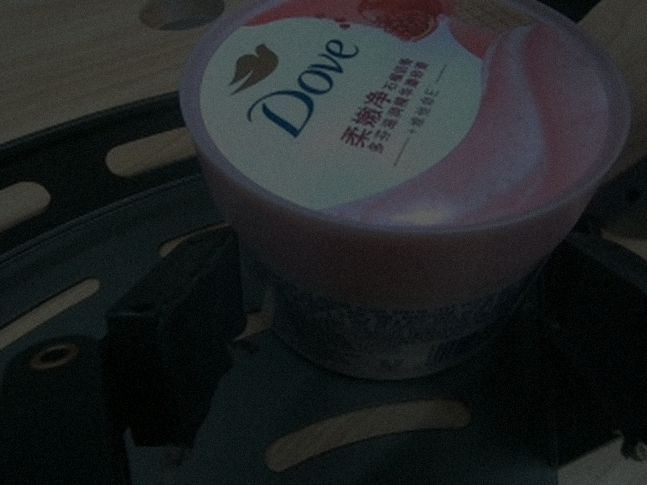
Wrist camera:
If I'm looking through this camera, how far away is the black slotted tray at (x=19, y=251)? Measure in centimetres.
15.7 centimetres

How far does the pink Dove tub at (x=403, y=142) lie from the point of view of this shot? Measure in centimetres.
7.3 centimetres

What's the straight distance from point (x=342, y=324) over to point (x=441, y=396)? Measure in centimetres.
5.6 centimetres

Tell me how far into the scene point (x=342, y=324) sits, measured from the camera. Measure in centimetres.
8.6 centimetres

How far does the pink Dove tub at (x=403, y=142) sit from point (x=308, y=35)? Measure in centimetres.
3.8 centimetres

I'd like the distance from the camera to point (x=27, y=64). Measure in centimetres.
23.9 centimetres

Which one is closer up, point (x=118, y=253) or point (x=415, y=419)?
point (x=415, y=419)

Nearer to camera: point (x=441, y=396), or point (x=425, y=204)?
point (x=425, y=204)

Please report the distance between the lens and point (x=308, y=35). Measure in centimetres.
9.3 centimetres

